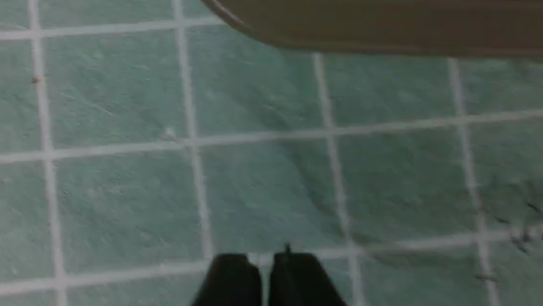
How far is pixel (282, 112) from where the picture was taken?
Approx. 0.295 m
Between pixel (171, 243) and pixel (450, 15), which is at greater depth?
Pixel (171, 243)
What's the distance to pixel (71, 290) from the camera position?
Approx. 0.275 m
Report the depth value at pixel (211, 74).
Approx. 0.292 m
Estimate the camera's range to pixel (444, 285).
Approx. 0.299 m
